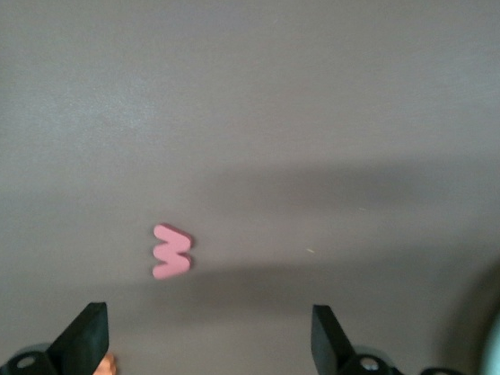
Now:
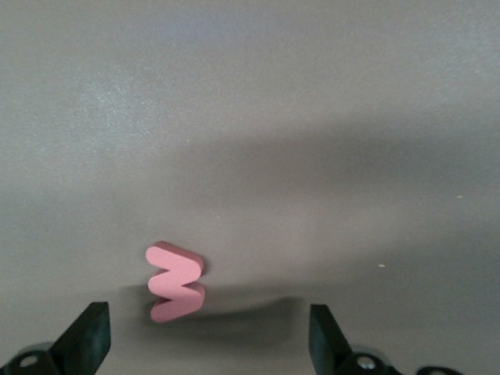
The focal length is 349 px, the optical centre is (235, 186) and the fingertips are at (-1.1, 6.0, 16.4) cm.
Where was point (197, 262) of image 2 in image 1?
[189, 238]
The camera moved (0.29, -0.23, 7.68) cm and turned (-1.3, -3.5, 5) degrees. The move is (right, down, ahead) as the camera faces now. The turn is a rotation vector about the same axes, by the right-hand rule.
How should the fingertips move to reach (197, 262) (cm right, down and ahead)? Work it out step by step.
In image 1: (189, 238)
Lens distortion: small
Without the rotation = (189, 238) rotated by (1.3, 3.5, -5) degrees = (215, 233)
Disparity in y = 233 - 262 = -29 px
Pixels from centre = 233 - 186 = 47 px
Depth = (focal length * move down - pixels from centre * move ahead) / disparity = (349 * (-0.23) - 47 * 7.68) / (-29) = (-80.27 - 360.96) / (-29) = -441.23 / (-29) = 15.2 cm
Right of the camera = (x - centre x) * depth / focal length = (197 - 235) * 15.2 / 349 = -1.7 cm
Down from the camera = (y - centre y) * depth / focal length = (262 - 186) * 15.2 / 349 = 3.3 cm
From the fingertips = (right, down, depth) - fingertips = (-1.7, 3.3, 15.2) - (-1.1, 6.0, 16.4) = (-0.6, -2.7, -1.2) cm
Between the fingers? no
